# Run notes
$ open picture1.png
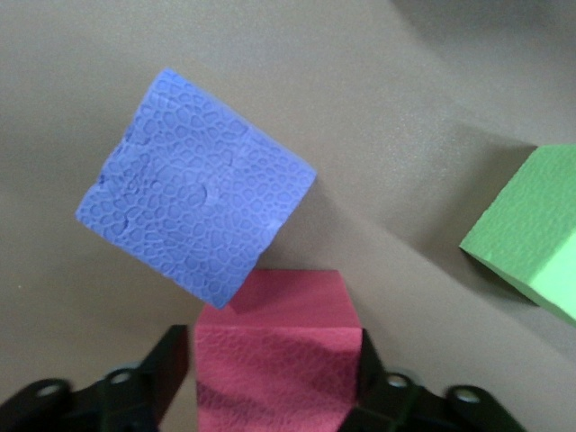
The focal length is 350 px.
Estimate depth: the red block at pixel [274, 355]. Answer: 124 mm.
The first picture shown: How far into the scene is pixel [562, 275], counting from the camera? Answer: 117 mm.
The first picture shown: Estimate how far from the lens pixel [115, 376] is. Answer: 109 mm.
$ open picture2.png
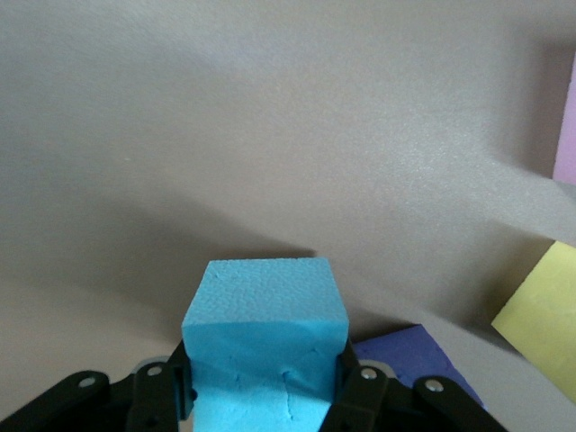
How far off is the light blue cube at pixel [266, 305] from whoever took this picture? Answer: 130 mm.
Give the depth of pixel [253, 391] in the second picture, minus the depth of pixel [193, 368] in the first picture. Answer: -60 mm.
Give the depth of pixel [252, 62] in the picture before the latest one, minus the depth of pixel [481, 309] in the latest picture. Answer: -40 mm.
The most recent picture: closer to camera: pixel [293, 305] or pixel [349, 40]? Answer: Pixel [293, 305].
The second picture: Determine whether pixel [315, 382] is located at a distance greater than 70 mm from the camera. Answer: Yes.
